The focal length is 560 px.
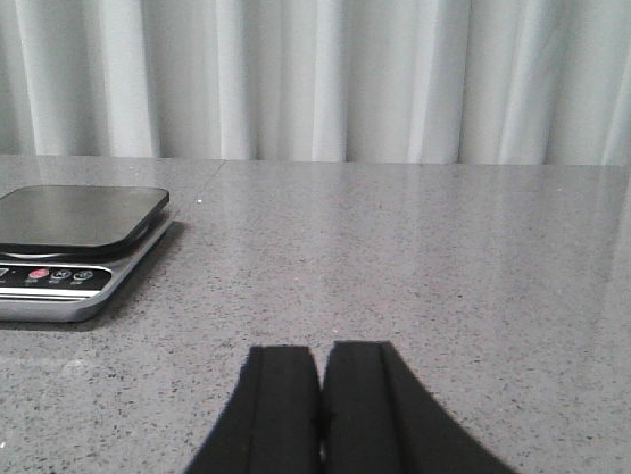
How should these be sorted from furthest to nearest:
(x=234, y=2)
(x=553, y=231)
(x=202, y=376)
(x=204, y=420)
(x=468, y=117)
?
(x=468, y=117)
(x=234, y=2)
(x=553, y=231)
(x=202, y=376)
(x=204, y=420)

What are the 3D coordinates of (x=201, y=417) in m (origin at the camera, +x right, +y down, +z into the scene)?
(-0.055, 0.087, 0.270)

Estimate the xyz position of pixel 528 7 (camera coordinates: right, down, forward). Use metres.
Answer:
(0.268, -0.290, 0.714)

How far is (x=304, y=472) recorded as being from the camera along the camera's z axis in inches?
2.96

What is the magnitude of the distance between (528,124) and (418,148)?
0.150 metres

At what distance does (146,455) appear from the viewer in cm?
24.6

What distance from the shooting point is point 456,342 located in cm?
34.0

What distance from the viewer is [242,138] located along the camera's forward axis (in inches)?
31.01

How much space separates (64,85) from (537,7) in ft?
2.084

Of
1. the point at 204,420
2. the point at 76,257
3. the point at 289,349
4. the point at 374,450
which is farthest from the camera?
the point at 76,257

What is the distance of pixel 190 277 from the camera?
0.416 m

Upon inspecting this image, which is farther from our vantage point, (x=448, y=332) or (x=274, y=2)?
(x=274, y=2)

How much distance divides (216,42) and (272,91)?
97 millimetres

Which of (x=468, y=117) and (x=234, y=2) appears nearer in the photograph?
(x=234, y=2)

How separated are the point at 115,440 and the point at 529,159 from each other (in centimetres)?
69.7

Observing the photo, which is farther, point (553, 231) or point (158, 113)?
point (158, 113)

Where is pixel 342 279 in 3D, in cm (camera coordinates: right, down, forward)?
(2.0, 3.2, 42.0)

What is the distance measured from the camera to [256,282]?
0.413 meters

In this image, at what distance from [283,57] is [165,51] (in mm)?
162

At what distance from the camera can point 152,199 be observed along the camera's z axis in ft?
1.562

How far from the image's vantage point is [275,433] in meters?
0.083

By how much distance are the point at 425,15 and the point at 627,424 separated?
582 millimetres

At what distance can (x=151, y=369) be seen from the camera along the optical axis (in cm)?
30.6
